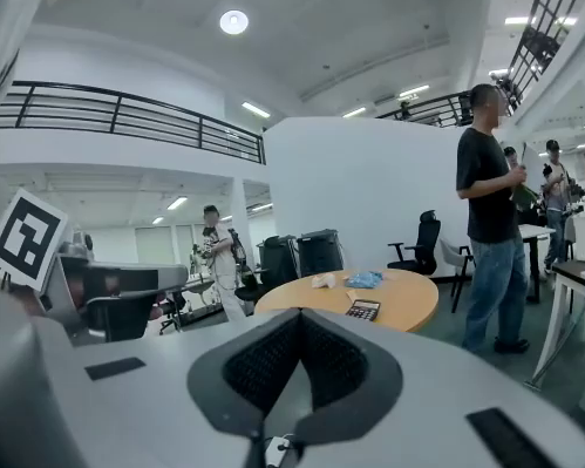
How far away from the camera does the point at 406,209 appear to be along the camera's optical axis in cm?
228.9

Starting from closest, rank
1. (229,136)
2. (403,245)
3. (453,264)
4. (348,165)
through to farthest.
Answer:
(453,264)
(403,245)
(348,165)
(229,136)

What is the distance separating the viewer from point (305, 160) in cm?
318.0

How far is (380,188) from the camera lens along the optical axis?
2472mm

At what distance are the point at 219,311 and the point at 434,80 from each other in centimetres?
945.5

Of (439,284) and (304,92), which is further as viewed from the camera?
(304,92)

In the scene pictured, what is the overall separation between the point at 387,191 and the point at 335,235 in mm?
1043

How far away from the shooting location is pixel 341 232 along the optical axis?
9.486 feet

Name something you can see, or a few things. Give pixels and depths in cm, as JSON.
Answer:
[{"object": "calculator", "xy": [364, 311], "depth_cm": 62.7}]

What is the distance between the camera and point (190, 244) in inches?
261.10

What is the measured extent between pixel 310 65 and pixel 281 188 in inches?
160.52

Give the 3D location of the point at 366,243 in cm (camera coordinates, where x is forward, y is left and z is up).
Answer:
(267.0, -116.7, -16.0)

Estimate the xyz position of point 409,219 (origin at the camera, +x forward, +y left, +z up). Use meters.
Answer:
(2.273, -1.711, 0.186)

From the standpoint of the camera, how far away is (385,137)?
7.631ft

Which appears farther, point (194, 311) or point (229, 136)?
point (229, 136)

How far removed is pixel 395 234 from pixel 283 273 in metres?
1.85

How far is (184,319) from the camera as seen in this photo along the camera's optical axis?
7.840 feet

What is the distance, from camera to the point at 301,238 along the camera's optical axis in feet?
8.23
